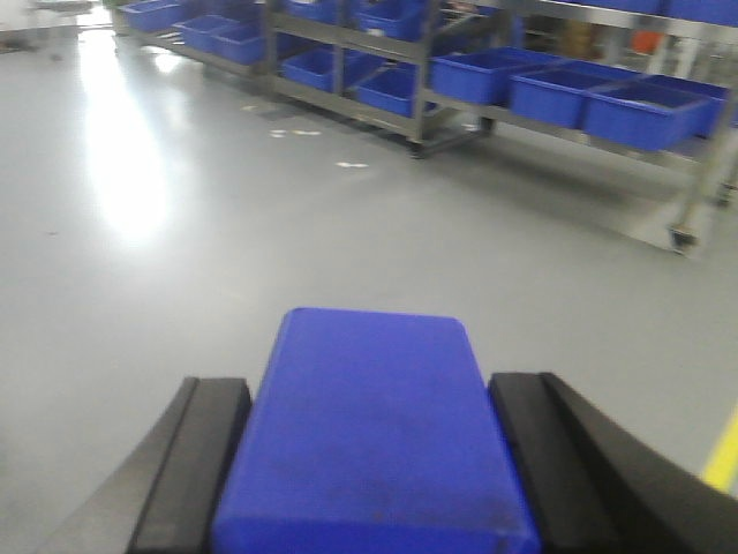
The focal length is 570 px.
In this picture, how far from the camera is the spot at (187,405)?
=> 0.10 m
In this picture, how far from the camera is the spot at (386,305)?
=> 1.91 m
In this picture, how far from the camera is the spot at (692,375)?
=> 1.68 m
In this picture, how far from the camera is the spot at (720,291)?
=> 2.09 m
